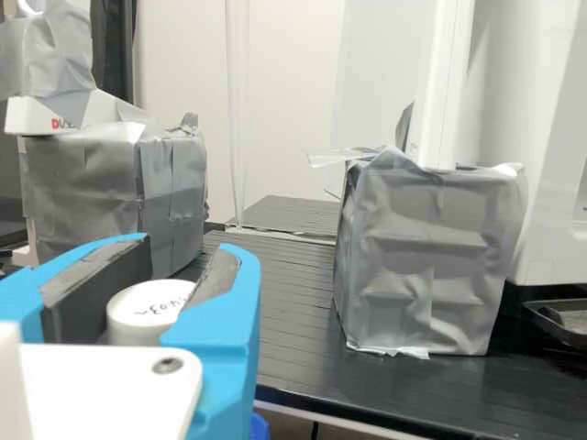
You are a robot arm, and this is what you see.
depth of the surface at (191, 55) Roughly 43.2 inches.
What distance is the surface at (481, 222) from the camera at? Roughly 9.1 inches.
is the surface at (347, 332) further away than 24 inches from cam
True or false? False.
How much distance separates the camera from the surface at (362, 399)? Roughly 8.0 inches.
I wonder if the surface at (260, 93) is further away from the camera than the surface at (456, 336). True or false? True.
